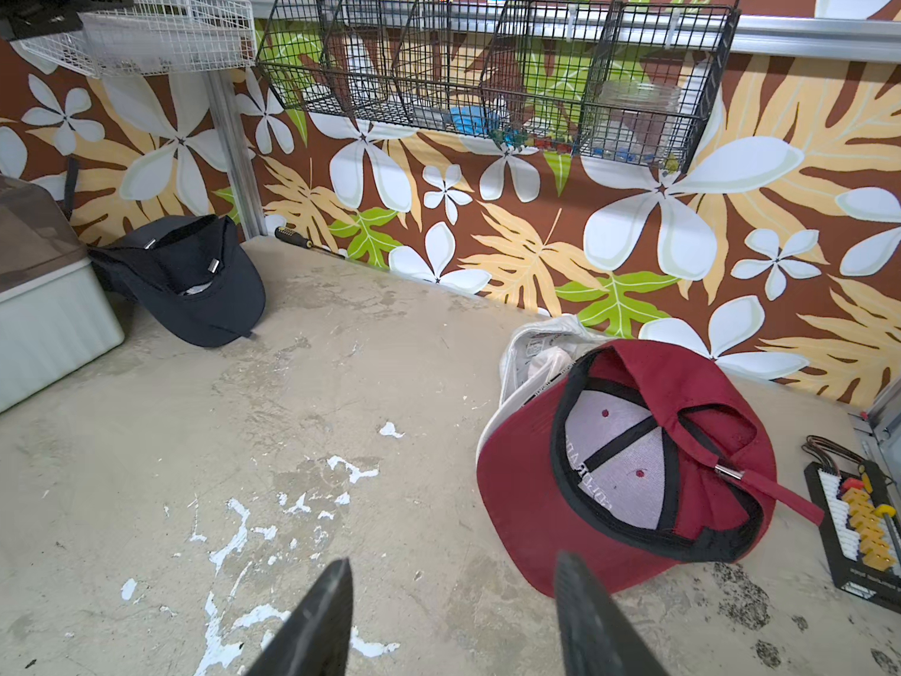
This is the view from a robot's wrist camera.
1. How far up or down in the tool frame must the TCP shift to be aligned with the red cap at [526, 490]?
It's 19.1 centimetres down in the gripper's frame.
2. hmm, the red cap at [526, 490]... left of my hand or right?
It's right for the red cap at [526, 490].
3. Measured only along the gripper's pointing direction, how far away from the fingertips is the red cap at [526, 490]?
About 22.4 centimetres along the axis.
